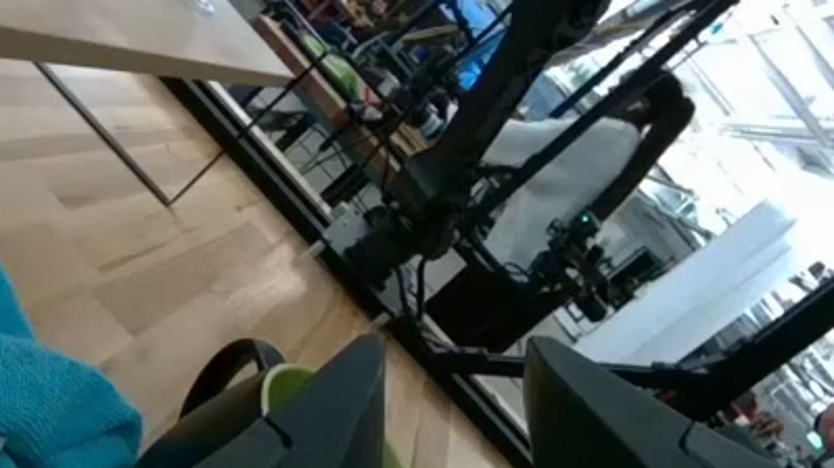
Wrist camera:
Q: the move, not forward, that aims the claw at the mug near column 220, row 410?
A: Left: 82 millimetres, down: 92 millimetres.
Q: Still short of the mug near column 220, row 410 after the jaws advance 90 millimetres straight ahead?
A: Yep.
